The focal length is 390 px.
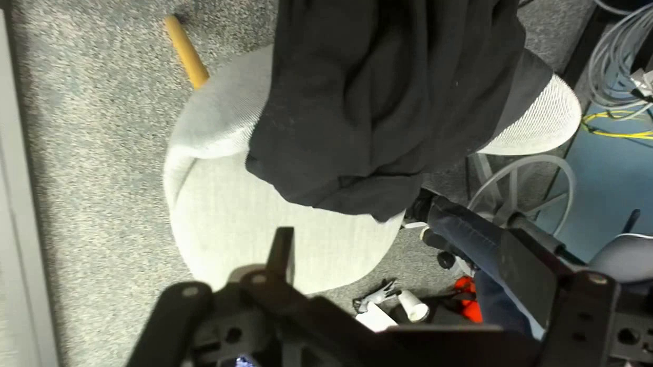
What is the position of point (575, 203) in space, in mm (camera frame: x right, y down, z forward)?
(1025, 83, 1588)

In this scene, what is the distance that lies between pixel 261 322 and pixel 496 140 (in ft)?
1.115

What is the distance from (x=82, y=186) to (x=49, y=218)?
0.127 m

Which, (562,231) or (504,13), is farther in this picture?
(562,231)

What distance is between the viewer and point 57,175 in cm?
98.5

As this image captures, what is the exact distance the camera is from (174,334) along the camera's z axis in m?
0.089

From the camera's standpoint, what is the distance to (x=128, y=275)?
119.7 cm

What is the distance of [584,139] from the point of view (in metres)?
1.606

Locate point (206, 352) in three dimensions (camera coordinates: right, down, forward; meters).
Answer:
(-0.034, 0.047, 0.108)

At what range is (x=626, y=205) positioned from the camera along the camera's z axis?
4.753 ft

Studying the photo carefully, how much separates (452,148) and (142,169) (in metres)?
0.958

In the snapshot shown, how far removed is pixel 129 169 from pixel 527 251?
1.094m

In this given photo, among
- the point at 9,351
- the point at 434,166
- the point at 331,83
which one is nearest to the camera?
the point at 331,83

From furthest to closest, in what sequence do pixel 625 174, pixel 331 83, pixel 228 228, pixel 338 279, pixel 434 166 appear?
pixel 625 174 → pixel 338 279 → pixel 228 228 → pixel 434 166 → pixel 331 83

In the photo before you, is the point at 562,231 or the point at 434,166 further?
the point at 562,231

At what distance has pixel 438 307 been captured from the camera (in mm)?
1798

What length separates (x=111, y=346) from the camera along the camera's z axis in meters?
1.295

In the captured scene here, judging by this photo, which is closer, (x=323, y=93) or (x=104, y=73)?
(x=323, y=93)

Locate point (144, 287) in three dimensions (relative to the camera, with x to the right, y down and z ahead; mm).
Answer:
(-587, 337, 1241)

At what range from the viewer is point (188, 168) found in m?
0.631

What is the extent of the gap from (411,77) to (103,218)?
1083mm

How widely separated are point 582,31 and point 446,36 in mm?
1451

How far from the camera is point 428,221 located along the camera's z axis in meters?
1.166
